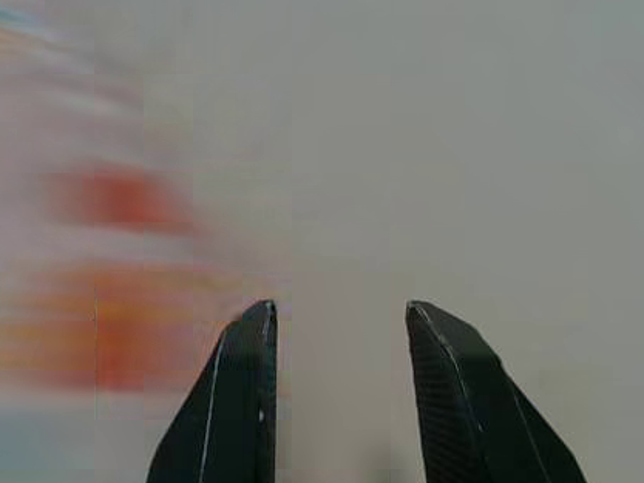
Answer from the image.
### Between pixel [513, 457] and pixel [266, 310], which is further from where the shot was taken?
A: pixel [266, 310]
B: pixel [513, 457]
A: pixel [266, 310]

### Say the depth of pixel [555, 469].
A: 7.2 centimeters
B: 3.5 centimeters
A: 7.2 centimeters

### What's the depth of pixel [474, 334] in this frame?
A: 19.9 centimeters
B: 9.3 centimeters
B: 9.3 centimeters

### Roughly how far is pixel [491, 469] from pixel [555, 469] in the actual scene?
0.7 centimeters.

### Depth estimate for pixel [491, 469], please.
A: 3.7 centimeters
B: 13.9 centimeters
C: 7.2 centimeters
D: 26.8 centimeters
C: 7.2 centimeters

